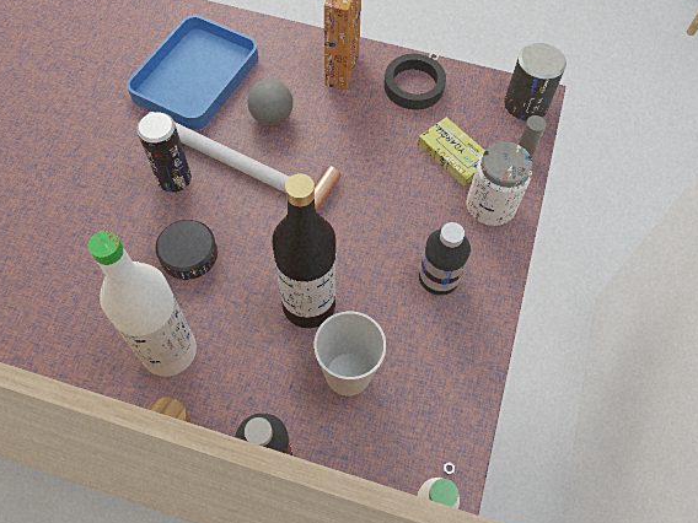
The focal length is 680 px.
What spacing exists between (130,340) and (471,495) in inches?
18.11

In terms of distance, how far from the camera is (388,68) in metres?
1.154

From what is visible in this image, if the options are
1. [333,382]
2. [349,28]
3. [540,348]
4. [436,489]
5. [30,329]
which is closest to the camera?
[436,489]

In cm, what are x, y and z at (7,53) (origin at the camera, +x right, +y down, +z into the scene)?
(-59.3, -36.2, 118.4)

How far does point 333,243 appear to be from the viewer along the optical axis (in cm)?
80.5

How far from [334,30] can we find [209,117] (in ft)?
0.816

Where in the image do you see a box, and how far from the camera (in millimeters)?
[342,27], 1039 millimeters

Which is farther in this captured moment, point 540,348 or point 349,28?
point 540,348

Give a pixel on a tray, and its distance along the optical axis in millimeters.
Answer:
[193, 71], 1169 millimeters

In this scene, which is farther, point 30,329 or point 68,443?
point 30,329

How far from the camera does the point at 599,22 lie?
2.244 metres

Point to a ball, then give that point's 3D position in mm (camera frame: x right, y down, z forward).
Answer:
(269, 102), at (-123, -248, 1062)

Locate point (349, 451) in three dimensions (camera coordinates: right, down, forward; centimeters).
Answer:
(0.1, 24.4, 88.2)

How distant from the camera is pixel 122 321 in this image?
2.478ft

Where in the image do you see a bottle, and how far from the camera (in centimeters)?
(444,259), 90.2 centimeters

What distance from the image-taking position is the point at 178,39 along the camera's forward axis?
3.923ft

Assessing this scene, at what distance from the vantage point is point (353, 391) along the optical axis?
884mm

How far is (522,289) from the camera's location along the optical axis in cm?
99.4

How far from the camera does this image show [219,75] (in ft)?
3.826

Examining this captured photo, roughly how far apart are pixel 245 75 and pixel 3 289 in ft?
1.687

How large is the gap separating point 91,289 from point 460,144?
60.0cm
